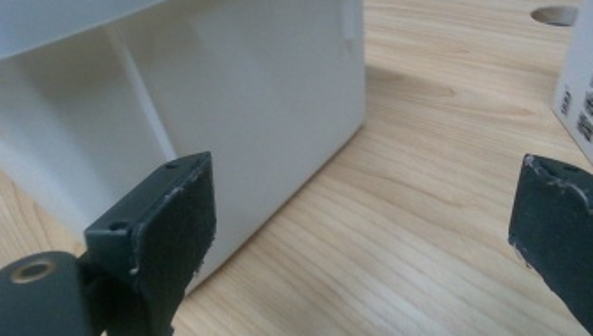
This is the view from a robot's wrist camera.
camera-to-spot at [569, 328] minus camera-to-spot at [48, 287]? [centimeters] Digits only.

7.2

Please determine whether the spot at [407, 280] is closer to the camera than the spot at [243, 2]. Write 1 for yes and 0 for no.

0

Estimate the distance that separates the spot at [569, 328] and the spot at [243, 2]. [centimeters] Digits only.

16.1

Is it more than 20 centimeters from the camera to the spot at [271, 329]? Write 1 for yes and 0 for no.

0

